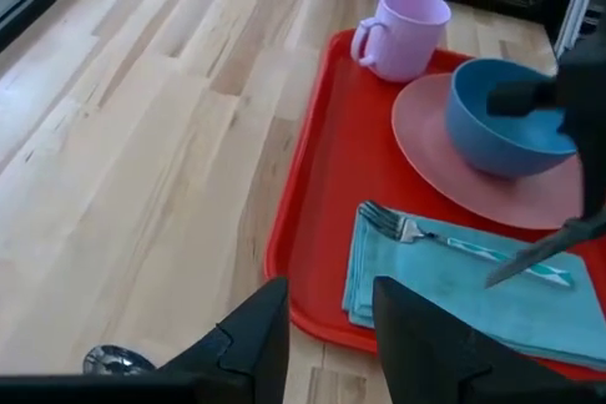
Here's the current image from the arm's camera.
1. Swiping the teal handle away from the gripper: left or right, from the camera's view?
right
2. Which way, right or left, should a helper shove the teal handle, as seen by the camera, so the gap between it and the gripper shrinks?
left
